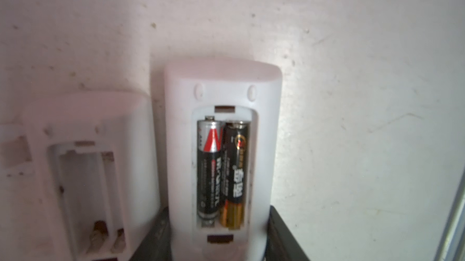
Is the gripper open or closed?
closed around an object
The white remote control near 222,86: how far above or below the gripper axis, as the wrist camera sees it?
7 cm up
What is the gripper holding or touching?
a white remote with two batteries
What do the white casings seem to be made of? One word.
plastic
